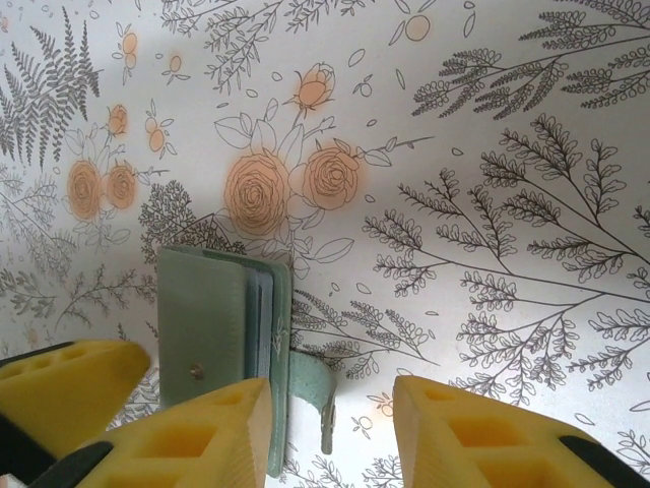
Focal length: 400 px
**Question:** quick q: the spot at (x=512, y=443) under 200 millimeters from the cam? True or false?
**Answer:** true

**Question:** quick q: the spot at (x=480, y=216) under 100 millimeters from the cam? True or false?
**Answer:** false

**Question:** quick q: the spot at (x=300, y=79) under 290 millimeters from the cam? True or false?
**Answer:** true

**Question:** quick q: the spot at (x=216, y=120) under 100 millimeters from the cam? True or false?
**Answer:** false

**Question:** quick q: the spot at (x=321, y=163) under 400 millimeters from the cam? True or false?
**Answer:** true

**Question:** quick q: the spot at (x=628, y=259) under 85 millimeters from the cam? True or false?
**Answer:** false

